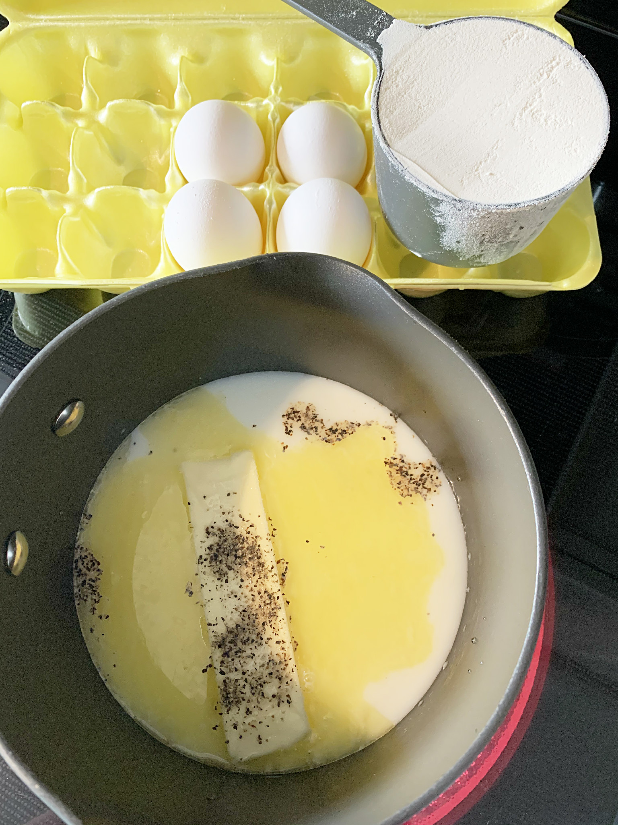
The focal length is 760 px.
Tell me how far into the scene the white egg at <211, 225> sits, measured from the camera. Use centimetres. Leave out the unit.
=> 32.6
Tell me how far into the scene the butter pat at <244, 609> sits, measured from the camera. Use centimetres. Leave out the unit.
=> 31.2
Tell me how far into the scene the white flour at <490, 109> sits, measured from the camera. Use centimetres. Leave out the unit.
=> 29.7
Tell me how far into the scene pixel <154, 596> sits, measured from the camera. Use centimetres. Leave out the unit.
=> 31.5
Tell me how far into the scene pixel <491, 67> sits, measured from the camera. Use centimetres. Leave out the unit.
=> 30.0
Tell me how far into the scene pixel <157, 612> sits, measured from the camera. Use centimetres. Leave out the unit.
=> 31.3
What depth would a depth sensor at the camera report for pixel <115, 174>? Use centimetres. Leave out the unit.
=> 37.9
